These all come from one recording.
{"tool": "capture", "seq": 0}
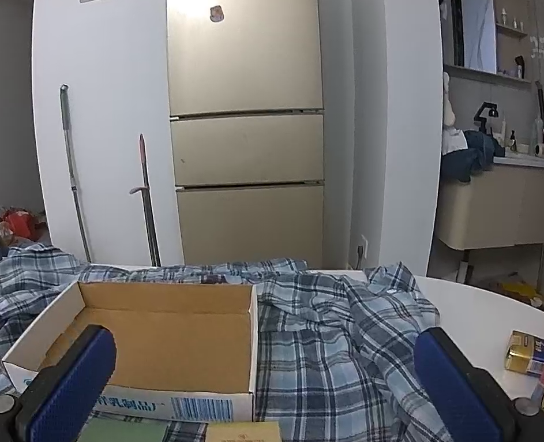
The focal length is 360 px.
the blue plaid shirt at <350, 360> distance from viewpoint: 32cm.
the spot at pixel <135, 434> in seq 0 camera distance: 23cm.
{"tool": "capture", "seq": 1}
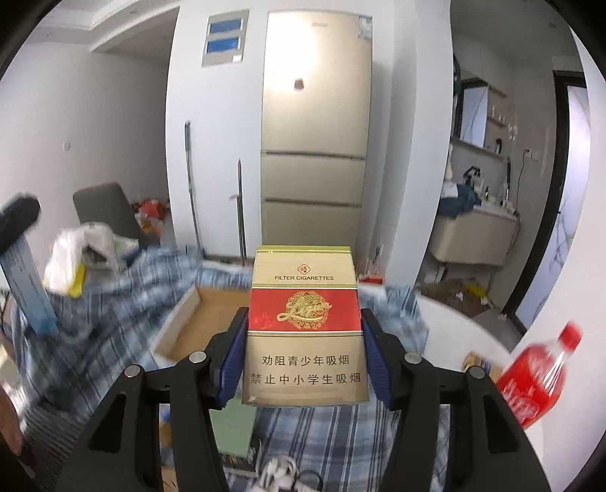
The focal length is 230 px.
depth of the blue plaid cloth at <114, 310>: 34cm.
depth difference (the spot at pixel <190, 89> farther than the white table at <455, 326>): 88cm.
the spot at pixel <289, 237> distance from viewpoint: 126cm.
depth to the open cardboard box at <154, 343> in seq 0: 36cm.
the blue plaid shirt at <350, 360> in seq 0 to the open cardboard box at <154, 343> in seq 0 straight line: 21cm.
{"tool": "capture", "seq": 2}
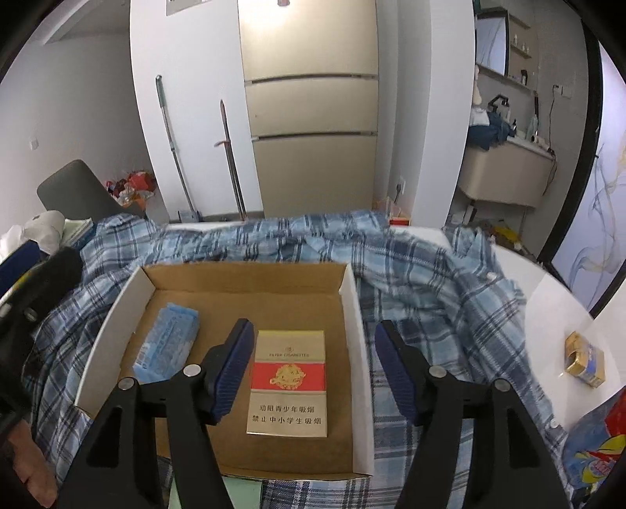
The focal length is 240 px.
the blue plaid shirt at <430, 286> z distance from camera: 23cm.
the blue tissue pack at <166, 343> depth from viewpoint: 18cm.
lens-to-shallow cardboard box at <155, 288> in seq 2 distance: 25cm.
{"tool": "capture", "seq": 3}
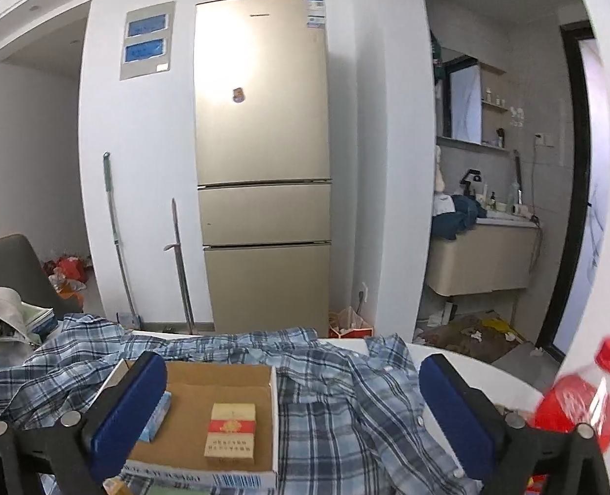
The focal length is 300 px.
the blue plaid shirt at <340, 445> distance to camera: 30cm.
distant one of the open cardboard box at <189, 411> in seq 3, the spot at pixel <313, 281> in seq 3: The spot at pixel <313, 281> in seq 3.
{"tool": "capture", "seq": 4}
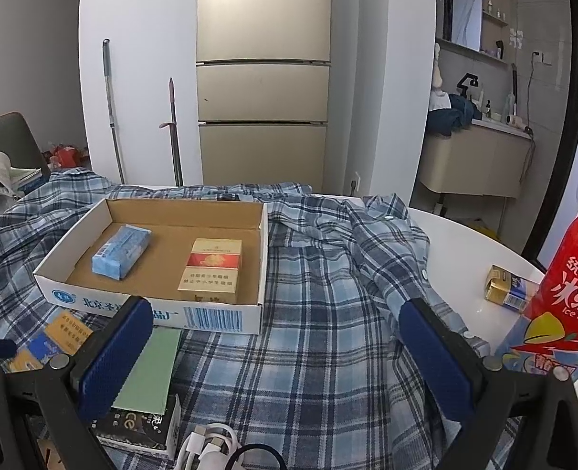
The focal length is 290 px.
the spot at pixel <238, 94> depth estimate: 103cm.
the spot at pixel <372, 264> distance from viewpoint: 29cm.
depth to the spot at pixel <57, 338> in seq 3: 40cm.
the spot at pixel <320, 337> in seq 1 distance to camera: 10cm.
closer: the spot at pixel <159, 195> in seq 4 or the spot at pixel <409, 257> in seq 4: The spot at pixel <409, 257> in seq 4.
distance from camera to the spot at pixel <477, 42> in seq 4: 129cm.
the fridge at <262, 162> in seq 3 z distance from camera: 111cm.
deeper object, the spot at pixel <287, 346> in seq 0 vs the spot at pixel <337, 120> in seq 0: The spot at pixel <337, 120> in seq 0.
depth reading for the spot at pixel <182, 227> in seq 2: 36cm.
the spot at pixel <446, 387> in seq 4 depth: 7cm.
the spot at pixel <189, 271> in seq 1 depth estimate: 52cm.
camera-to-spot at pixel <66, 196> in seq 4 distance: 40cm.
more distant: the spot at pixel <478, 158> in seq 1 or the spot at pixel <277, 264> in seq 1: The spot at pixel <478, 158> in seq 1.
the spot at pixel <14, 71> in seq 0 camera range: 262cm.
